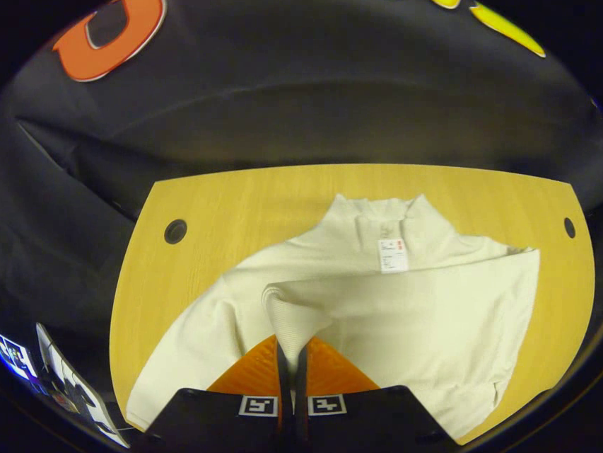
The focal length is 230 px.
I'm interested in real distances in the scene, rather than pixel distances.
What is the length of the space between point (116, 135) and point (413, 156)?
1.946 ft

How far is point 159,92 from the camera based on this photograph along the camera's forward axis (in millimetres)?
243

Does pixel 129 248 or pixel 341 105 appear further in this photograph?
pixel 129 248

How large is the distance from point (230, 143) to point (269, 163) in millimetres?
89

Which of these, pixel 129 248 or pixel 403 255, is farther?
pixel 129 248

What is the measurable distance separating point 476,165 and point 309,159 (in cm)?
34.4

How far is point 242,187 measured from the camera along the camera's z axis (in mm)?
404

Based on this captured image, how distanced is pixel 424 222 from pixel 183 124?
0.423 m

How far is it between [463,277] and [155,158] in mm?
609

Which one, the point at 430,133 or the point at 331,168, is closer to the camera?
the point at 430,133

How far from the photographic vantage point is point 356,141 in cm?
34.3

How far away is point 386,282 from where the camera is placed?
257mm

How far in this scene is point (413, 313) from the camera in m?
0.226

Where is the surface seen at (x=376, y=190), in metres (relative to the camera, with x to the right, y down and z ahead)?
(0.123, -0.068, 0.351)

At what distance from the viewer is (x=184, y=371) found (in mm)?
240

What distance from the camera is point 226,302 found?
299 millimetres

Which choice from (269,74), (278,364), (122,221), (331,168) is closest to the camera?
(278,364)

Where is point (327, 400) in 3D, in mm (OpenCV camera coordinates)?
(11, 76, 62)

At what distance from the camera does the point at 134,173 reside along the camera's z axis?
17.29 inches

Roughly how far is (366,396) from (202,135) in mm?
430

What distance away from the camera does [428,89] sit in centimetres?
22.3

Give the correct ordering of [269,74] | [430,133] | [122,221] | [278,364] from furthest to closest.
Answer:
[122,221] → [430,133] → [269,74] → [278,364]

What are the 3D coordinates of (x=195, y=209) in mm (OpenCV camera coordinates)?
(-206, -39, 406)
